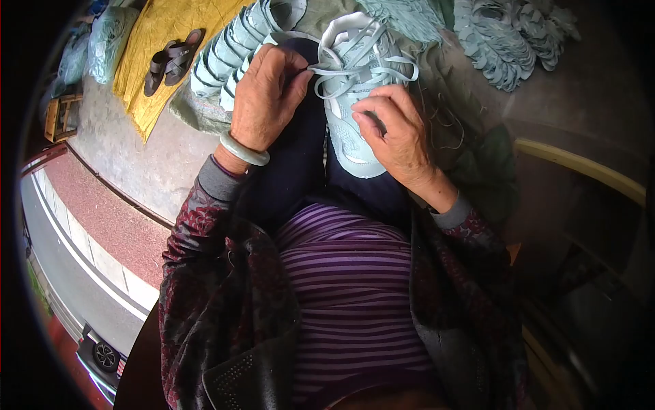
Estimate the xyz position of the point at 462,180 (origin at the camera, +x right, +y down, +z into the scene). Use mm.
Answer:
(505, -91, 778)

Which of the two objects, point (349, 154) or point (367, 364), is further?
point (349, 154)

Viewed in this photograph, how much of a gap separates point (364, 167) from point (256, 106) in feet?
0.587

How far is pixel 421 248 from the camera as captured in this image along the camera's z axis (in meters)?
0.272

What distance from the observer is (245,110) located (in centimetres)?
18.7

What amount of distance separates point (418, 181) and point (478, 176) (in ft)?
2.311

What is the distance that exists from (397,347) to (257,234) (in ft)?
0.786

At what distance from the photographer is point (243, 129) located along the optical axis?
0.670 feet

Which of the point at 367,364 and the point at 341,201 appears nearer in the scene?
the point at 367,364

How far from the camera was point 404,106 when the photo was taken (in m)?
0.217

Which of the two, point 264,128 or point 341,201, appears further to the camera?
point 341,201

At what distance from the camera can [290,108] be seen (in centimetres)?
21.6

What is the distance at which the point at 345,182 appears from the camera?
0.350 metres

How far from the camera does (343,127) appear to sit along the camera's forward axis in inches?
11.29

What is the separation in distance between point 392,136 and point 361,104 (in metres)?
0.053

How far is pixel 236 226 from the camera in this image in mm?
319

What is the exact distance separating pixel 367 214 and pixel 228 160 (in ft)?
0.732

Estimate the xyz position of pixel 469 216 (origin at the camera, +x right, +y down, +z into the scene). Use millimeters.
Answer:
(186, 20, 266)

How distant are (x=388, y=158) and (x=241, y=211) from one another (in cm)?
24.2

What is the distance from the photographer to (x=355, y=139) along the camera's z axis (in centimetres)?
28.3

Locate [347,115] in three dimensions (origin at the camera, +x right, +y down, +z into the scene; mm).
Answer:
(6, -120, 273)

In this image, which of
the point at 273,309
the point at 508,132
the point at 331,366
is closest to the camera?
the point at 331,366

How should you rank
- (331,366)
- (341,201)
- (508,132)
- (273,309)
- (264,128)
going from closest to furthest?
1. (331,366)
2. (273,309)
3. (264,128)
4. (341,201)
5. (508,132)
